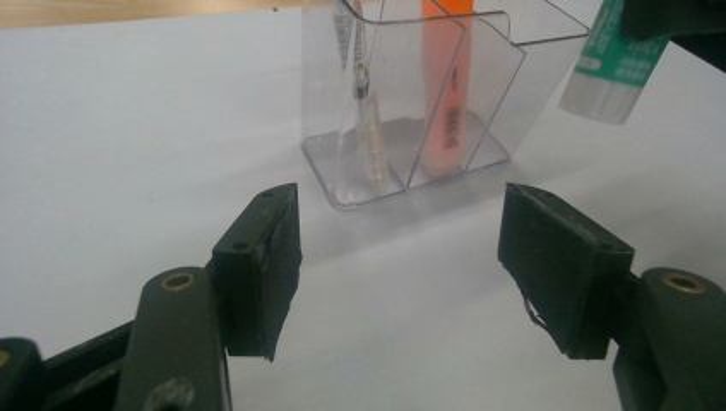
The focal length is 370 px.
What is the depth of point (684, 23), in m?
0.114
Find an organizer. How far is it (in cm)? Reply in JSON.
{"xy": [430, 83], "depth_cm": 15.0}
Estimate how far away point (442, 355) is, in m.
0.158
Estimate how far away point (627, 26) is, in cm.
12.2
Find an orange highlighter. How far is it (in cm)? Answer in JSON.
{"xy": [444, 36], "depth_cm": 13.4}
